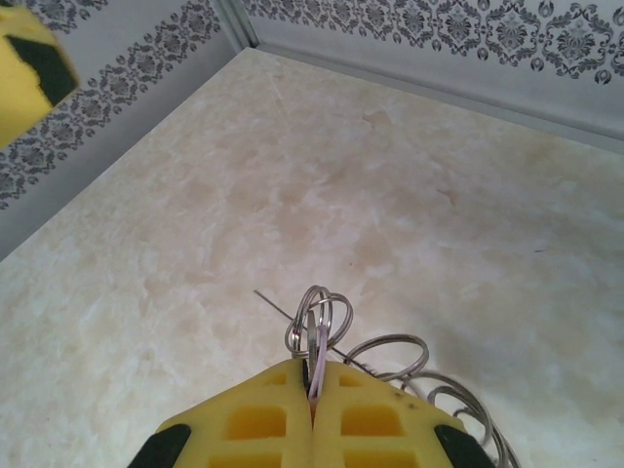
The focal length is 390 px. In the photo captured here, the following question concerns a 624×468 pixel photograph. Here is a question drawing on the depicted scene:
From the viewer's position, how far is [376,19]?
49.1cm

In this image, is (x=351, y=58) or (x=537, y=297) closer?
(x=537, y=297)

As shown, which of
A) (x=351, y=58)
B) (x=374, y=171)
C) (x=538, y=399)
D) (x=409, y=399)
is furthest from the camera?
(x=351, y=58)

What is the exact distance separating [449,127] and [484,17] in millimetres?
112

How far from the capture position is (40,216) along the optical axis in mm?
654

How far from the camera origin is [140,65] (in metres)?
0.654

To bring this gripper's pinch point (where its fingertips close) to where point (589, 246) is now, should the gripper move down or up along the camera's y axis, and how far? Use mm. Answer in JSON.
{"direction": "up", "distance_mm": 29}

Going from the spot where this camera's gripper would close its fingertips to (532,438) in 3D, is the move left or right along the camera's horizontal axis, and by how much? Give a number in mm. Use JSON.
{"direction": "right", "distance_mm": 150}

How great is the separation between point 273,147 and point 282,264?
0.623 feet

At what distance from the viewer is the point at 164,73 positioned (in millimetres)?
685

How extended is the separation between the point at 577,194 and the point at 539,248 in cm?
6.6

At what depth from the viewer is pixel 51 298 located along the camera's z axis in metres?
0.509

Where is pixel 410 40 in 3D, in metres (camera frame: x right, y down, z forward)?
(0.124, -0.248, 0.478)

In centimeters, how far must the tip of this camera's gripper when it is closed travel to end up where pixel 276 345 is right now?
27.8

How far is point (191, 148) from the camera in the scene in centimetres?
59.0

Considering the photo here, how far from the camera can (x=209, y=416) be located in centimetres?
6.7

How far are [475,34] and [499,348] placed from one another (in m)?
0.327

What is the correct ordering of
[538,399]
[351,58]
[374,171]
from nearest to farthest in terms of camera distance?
[538,399] → [374,171] → [351,58]

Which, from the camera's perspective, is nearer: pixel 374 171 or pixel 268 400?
pixel 268 400

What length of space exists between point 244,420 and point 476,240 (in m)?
0.325

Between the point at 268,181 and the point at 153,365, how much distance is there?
0.249 meters

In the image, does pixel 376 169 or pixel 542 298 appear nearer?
pixel 542 298

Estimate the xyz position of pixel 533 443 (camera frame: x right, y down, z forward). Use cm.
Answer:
(15.0, 13.9, 25.7)

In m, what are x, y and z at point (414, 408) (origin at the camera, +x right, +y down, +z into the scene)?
(0.019, 0.031, 0.069)

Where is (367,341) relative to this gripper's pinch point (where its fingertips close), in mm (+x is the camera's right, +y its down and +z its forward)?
(47, 55, 241)

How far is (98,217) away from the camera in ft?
1.884

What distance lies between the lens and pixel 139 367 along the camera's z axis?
1.314 feet
